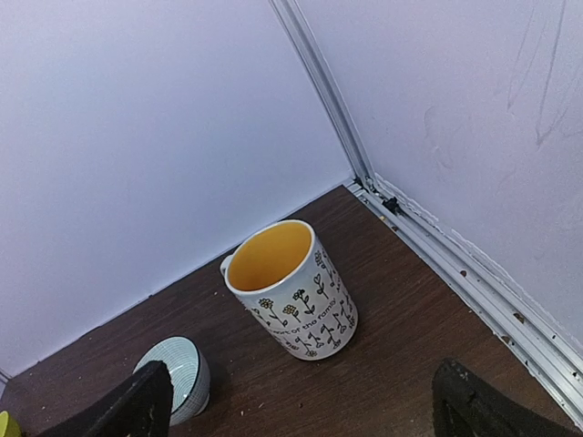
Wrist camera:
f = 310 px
From the camera's view, does the mug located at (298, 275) sit to the right or to the left of the white bowl located at (185, 361)? Right
To drag the white bowl located at (185, 361) across to the mug, does it go up or down in the image? Up
Would a 50 millimetres advance of the gripper push its fingertips past the spot where they're even with the mug? (yes/no) No
